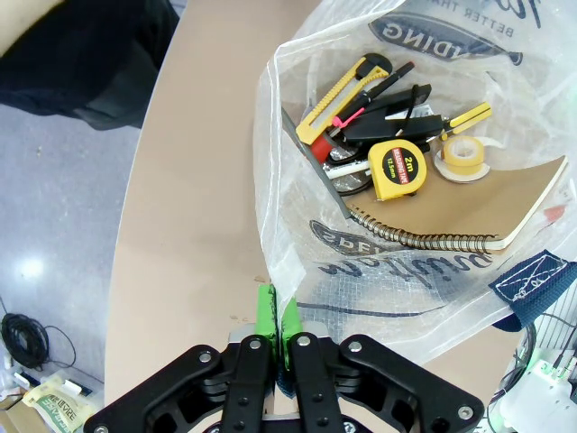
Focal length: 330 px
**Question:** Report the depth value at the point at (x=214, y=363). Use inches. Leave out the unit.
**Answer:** 3.8

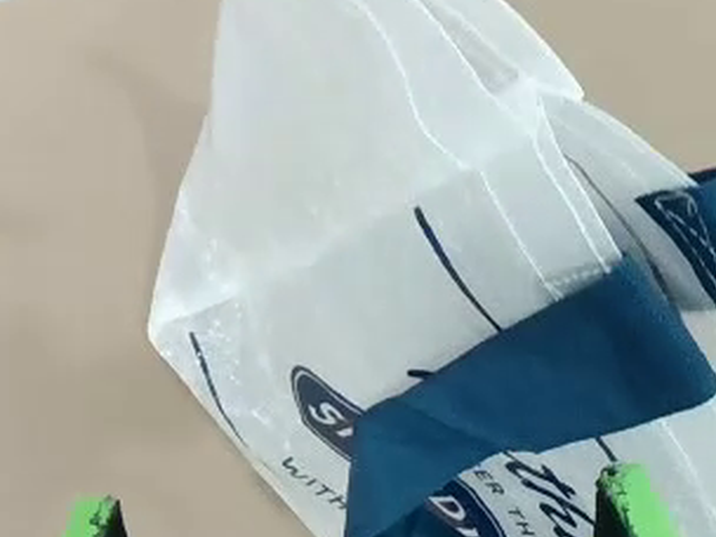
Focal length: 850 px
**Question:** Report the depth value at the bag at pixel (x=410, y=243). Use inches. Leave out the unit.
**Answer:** 8.9

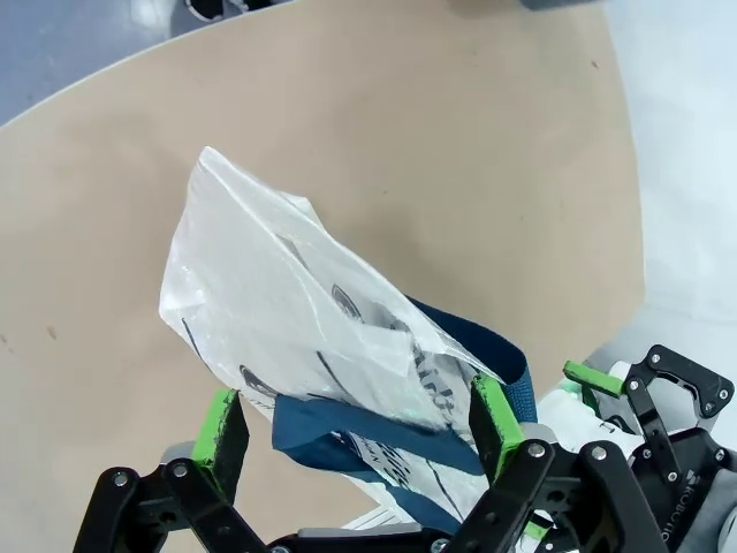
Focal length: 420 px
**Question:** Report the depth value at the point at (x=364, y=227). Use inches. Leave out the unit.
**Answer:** 16.2

